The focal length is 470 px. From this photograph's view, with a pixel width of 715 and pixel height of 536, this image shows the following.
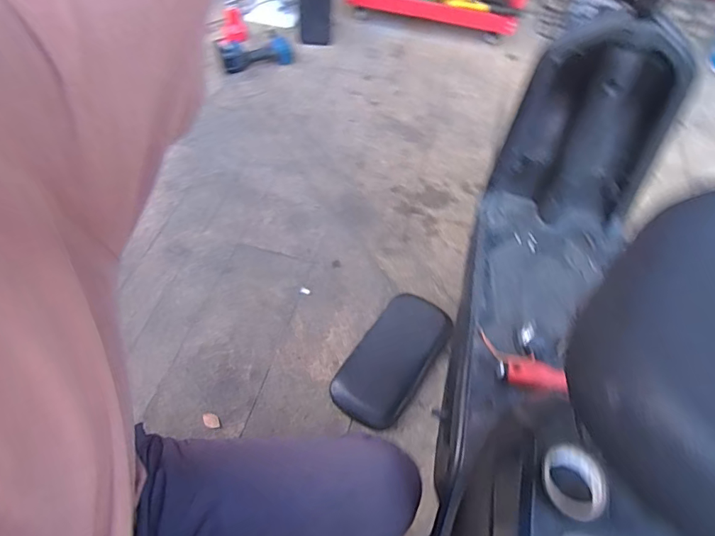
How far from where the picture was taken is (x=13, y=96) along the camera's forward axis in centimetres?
19.2

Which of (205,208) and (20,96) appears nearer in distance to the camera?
(20,96)

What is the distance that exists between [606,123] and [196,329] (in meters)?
0.89

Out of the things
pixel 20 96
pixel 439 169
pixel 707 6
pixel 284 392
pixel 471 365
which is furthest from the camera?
pixel 707 6

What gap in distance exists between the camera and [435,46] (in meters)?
1.70

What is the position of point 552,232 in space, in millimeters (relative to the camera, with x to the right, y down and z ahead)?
(354, -64, 857)

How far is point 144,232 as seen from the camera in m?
1.16

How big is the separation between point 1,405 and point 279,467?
36.1 centimetres

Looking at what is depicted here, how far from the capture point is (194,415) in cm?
92.0

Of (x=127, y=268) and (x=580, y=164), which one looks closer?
(x=580, y=164)

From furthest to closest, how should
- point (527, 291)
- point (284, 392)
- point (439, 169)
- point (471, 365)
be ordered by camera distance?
point (439, 169)
point (284, 392)
point (527, 291)
point (471, 365)

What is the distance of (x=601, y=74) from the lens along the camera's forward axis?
723mm

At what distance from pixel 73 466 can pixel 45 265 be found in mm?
110

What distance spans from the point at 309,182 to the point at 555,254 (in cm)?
71.9

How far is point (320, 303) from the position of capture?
1.09 metres

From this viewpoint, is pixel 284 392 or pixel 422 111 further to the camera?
pixel 422 111

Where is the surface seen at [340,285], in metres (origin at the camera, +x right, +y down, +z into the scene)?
(-0.042, 0.042, 1.134)

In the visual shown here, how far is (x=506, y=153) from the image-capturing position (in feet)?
2.79

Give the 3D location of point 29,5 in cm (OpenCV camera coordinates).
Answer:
(-13.5, -10.8, 19.4)

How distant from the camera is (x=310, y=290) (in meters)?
1.11

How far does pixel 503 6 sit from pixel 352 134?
2.452ft

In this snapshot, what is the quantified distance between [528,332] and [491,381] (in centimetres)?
10.1

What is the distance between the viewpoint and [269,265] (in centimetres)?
114.2
